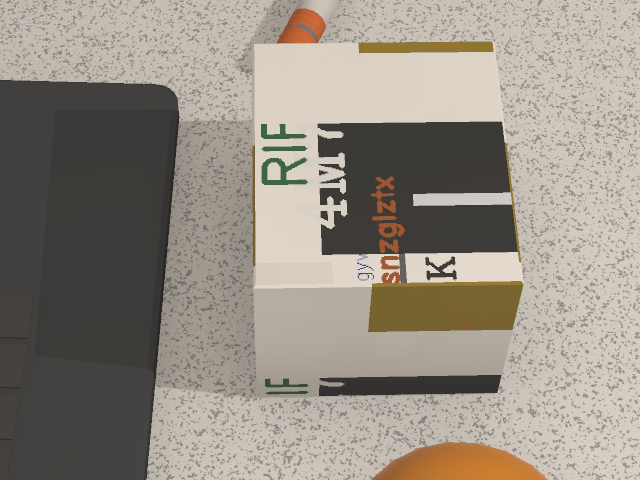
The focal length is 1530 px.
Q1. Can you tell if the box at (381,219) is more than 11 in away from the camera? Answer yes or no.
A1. Yes.

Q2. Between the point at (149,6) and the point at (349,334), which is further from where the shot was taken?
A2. The point at (149,6).

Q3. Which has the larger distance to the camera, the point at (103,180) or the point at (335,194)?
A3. The point at (103,180).

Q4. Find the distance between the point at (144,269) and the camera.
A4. About 21 in.

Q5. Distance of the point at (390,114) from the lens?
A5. About 20 in.

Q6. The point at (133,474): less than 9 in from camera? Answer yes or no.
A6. No.

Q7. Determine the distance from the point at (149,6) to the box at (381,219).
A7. About 7 in.

